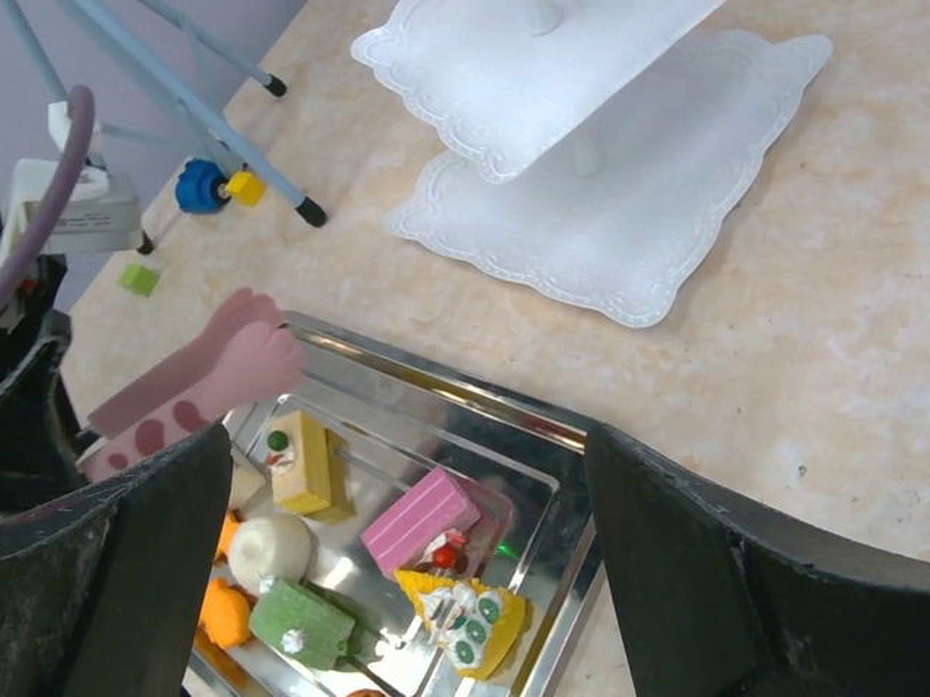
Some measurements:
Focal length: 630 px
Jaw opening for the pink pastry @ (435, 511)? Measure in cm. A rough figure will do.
About 3 cm.

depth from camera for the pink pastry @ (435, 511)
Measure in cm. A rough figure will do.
Close to 37 cm.

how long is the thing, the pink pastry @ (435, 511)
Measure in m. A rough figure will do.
It's about 0.07 m long.

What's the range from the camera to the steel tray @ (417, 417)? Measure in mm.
Its depth is about 443 mm.

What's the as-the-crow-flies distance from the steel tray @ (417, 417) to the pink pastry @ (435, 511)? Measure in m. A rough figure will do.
Looks like 0.09 m.

